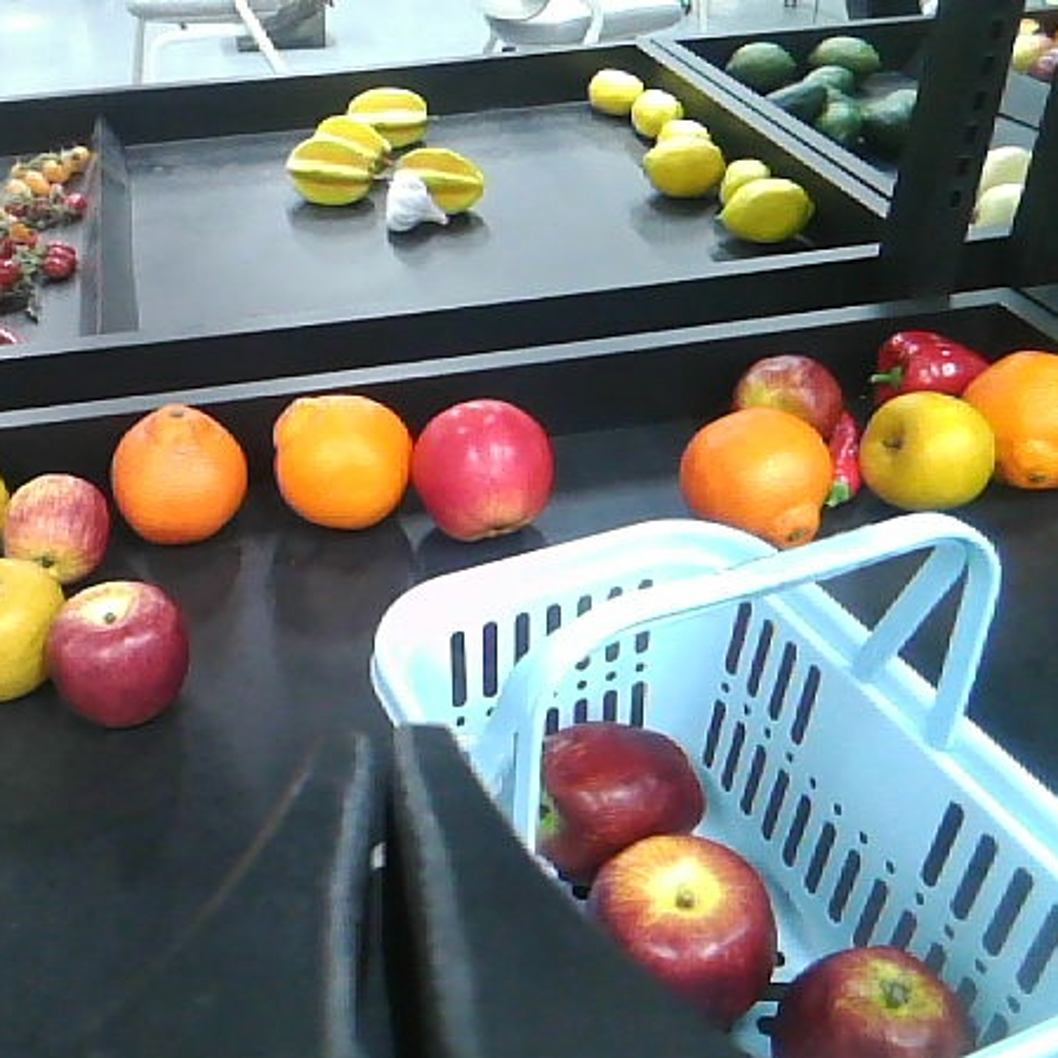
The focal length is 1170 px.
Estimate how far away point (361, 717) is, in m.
0.665
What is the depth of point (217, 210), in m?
1.318
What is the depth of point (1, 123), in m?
1.457
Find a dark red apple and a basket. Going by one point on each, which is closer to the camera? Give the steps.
Dark red apple: pixel (620, 783), depth ≈ 52.6 cm
Basket: pixel (887, 818), depth ≈ 47.7 cm
Depths: 47.7 < 52.6
Closer: basket
